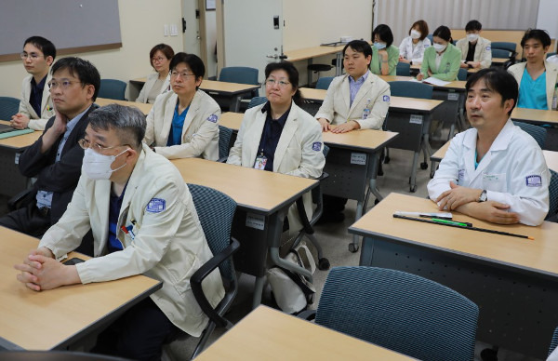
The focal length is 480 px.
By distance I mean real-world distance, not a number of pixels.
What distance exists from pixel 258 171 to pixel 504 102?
1.37 metres

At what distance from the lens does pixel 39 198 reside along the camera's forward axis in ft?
8.74

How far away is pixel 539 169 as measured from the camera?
6.94 ft

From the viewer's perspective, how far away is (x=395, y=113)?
4594 millimetres

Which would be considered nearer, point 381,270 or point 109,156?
point 381,270

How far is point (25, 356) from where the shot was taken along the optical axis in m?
0.47

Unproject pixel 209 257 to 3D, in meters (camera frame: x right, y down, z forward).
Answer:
(-0.29, 0.32, 2.04)

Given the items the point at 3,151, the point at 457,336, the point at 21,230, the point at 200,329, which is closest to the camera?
the point at 457,336

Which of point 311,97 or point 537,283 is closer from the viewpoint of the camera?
point 537,283

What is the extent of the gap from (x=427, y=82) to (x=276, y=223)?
390cm

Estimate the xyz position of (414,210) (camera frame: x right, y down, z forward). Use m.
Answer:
(0.64, 0.14, 2.28)

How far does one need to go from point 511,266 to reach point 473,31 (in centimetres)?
661

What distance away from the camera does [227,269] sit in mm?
2186

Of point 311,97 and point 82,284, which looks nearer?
point 82,284

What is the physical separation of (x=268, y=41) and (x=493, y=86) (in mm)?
5034

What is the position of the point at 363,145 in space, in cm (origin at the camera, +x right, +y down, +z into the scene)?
(58, -24, 335)

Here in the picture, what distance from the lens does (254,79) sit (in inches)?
230

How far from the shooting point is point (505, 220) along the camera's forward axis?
82.2 inches

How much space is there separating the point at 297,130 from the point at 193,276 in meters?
1.43

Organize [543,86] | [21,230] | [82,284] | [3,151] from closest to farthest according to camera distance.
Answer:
[82,284] < [21,230] < [3,151] < [543,86]

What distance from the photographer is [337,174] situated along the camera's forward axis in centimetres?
355

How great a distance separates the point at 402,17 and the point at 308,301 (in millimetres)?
9135

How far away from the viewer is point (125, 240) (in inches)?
76.8
